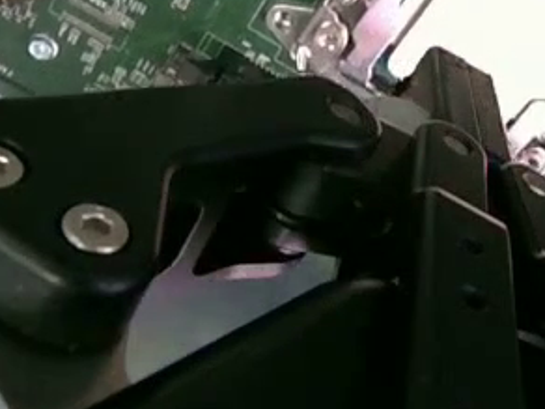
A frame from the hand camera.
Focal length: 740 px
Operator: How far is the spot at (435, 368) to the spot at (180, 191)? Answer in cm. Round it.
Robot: 4
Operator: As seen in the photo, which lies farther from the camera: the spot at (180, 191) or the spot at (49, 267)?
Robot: spot at (180, 191)
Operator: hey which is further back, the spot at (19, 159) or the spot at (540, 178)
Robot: spot at (540, 178)
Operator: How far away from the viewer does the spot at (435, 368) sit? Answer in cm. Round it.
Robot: 7
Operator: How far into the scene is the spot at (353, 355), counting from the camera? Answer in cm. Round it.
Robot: 8
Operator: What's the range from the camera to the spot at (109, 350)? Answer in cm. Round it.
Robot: 8
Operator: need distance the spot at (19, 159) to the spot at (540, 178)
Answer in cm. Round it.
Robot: 9
